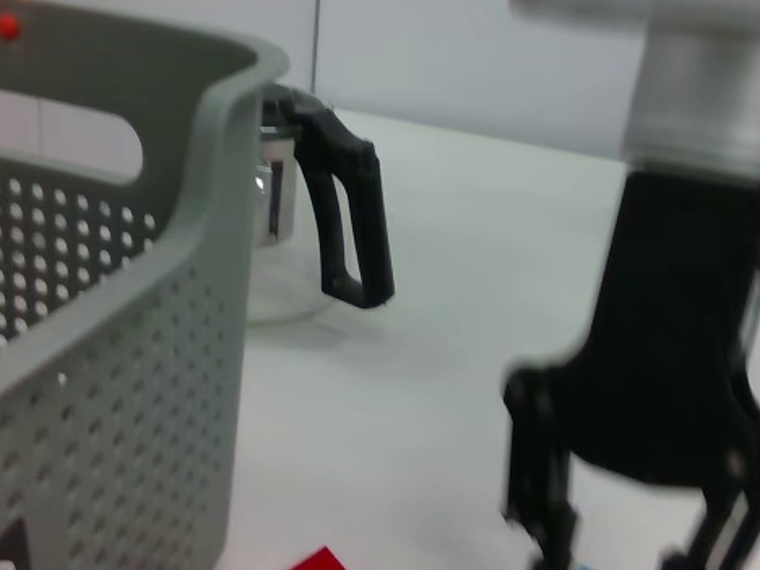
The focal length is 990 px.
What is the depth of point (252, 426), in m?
0.462
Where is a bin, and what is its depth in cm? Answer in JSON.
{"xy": [52, 335], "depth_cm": 21.5}
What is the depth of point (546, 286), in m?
0.630
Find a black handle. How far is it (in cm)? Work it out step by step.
Location: (328, 231)
Opposite edges: (317, 99), (372, 308)
Apparent span = √((372 − 317)² + (308 − 99)²) = 216 px
Physical span ≈ 11.5 cm
Depth = focal length × physical span / apparent span = 990 × 11.5 / 216 = 52.7 cm
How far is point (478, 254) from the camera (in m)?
0.665
